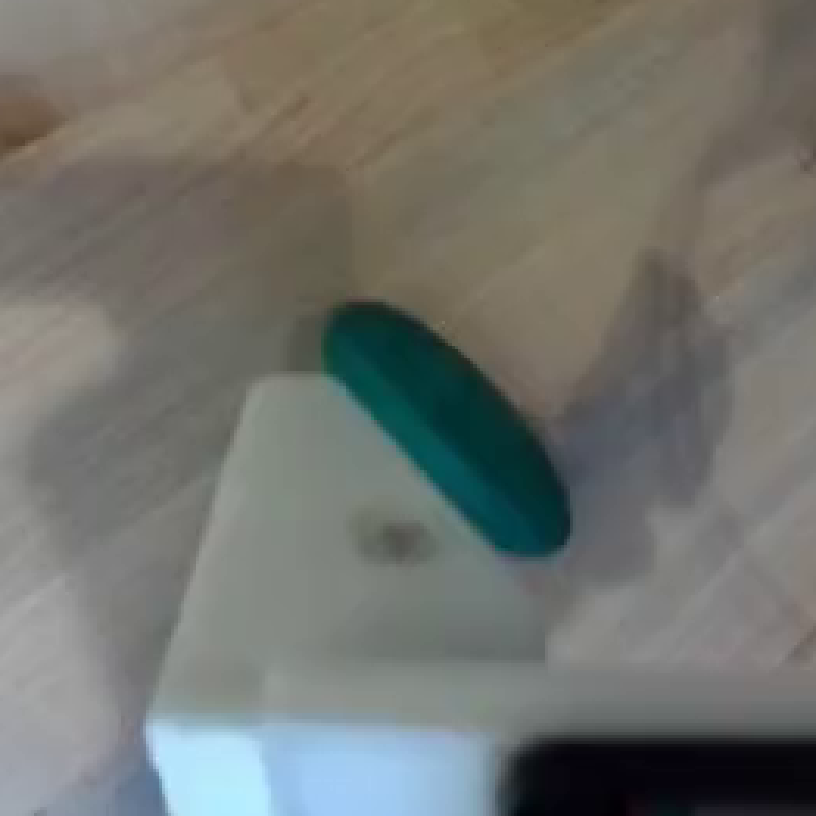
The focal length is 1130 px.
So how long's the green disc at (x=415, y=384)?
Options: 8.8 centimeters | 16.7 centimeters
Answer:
8.8 centimeters
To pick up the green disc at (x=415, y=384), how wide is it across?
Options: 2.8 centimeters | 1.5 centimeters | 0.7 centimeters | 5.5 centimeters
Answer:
2.8 centimeters
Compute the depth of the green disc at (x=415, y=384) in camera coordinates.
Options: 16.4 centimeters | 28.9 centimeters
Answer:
28.9 centimeters
